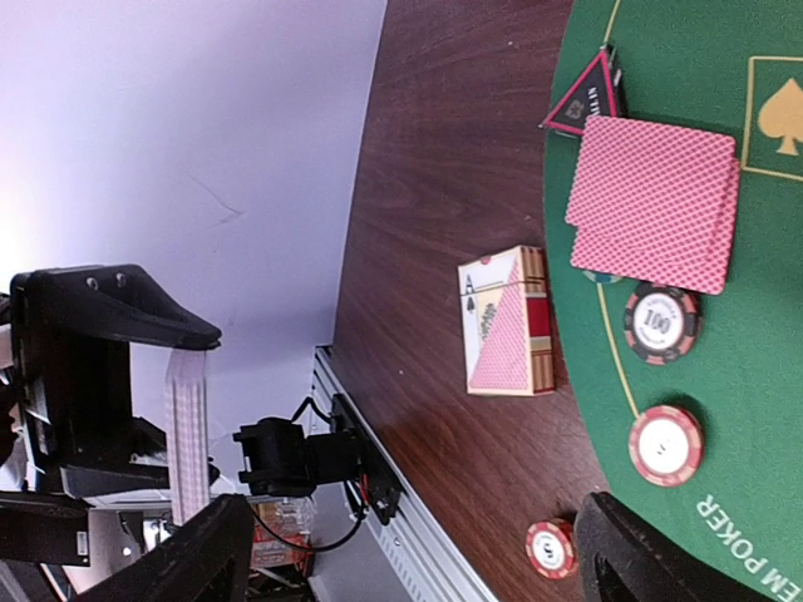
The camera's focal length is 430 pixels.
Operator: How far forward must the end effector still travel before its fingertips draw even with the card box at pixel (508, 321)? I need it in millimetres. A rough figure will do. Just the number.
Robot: 169
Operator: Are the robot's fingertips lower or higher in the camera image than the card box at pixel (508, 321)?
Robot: lower
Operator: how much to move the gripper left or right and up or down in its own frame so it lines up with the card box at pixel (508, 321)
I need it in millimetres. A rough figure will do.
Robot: 60 to the right / 30 down
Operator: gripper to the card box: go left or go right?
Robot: right
